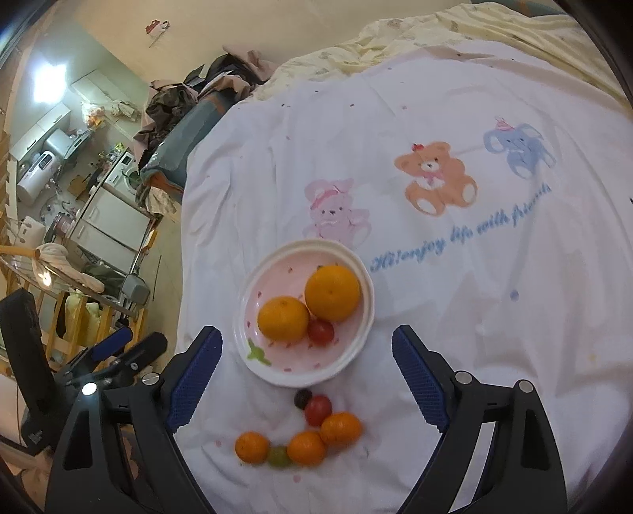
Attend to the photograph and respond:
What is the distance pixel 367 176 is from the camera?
36.3 cm

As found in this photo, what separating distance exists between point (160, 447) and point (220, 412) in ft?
1.00

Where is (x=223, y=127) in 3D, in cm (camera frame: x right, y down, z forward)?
(-24.7, -40.1, 61.2)

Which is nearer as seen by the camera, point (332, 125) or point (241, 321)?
point (241, 321)

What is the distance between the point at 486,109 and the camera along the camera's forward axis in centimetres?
28.1

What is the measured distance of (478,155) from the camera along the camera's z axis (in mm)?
264

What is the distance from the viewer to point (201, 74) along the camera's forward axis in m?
1.00

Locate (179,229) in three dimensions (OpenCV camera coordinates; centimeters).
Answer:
(-105.7, -27.7, 181.7)

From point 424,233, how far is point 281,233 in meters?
0.22

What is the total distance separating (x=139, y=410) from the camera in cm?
5.2

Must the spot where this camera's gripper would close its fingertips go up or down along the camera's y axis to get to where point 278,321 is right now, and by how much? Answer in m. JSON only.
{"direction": "down", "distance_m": 0.030}

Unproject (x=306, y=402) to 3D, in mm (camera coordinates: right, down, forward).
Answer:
(-1, 159, 248)

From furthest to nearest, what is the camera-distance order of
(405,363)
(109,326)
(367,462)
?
(109,326) → (367,462) → (405,363)

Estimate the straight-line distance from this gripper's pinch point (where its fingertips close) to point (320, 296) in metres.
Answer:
0.14

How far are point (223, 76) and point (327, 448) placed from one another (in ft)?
3.66

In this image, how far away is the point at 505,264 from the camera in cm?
20.1

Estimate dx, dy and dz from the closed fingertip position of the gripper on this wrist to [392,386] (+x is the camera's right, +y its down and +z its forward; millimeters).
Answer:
(86, 88, 85)

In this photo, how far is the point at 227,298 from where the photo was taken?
0.39 meters

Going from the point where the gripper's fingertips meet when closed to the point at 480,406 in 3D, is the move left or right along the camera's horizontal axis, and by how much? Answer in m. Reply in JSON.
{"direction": "right", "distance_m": 0.054}

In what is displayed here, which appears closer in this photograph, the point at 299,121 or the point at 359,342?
the point at 359,342

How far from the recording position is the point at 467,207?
253 millimetres

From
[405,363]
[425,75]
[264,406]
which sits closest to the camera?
[405,363]

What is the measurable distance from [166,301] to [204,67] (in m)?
1.53

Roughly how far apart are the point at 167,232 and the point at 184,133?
1.69 metres

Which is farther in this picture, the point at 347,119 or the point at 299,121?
the point at 299,121

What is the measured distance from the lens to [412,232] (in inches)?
11.23

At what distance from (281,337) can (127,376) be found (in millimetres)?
181
